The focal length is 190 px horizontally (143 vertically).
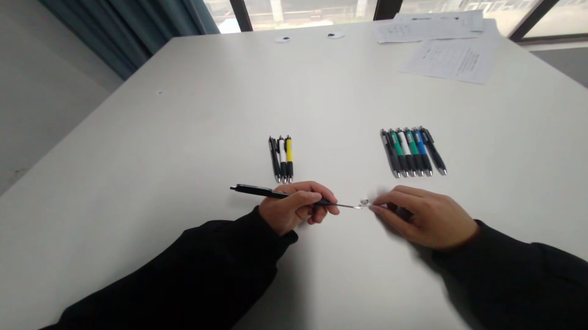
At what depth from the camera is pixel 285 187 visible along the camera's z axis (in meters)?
0.258

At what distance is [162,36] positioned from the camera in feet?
3.340

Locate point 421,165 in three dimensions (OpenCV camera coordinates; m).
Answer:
(0.221, 0.000, 0.331)

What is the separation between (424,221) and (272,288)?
0.208 m

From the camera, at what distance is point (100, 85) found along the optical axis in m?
1.165

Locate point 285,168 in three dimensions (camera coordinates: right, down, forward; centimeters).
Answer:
(-1.5, 0.8, 35.5)

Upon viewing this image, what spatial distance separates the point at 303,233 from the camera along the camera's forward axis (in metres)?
0.292

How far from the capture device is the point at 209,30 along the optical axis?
38.65 inches

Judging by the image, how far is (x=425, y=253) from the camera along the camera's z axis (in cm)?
25.4

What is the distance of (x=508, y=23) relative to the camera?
105.3cm

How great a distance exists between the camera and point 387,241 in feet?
0.894

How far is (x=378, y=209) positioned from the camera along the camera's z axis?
0.287 meters

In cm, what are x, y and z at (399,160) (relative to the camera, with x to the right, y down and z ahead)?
(18.9, -1.1, 34.0)
